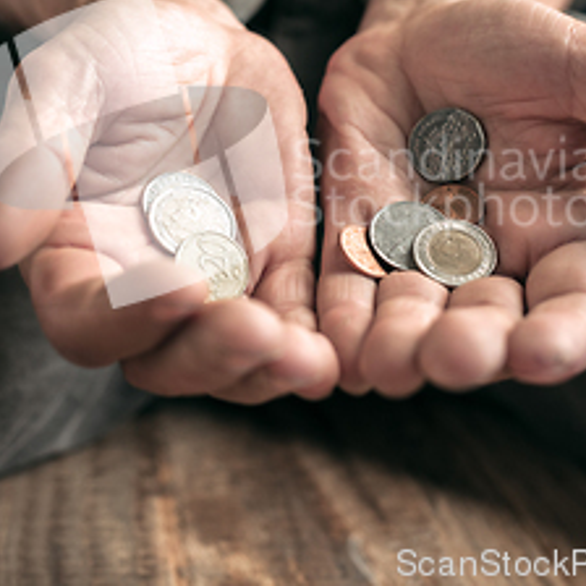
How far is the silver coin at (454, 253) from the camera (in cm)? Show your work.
Endpoints: (412, 253), (497, 253)
Physical span ≈ 2.4 cm
Span in the image = 497 - 412 = 85 px
Focal length ≈ 1790 px
Distance from the camera = focal length * physical span / span in the image = 1790 * 2.4 / 85 = 50.5 cm
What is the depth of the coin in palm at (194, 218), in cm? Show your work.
Endpoints: (149, 228), (229, 206)
Physical span ≈ 2.4 cm
Span in the image = sqrt((229 - 149)^2 + (228 - 206)^2) = 83 px
Distance from the camera = focal length * physical span / span in the image = 1790 * 2.4 / 83 = 51.8 cm
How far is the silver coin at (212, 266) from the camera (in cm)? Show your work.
Endpoints: (175, 260), (248, 260)
Physical span ≈ 2.1 cm
Span in the image = 248 - 175 = 73 px
Distance from the camera = focal length * physical span / span in the image = 1790 * 2.1 / 73 = 51.5 cm
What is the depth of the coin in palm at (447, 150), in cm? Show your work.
Endpoints: (407, 145), (487, 145)
Physical span ≈ 2.4 cm
Span in the image = 487 - 407 = 80 px
Distance from the camera = focal length * physical span / span in the image = 1790 * 2.4 / 80 = 53.7 cm
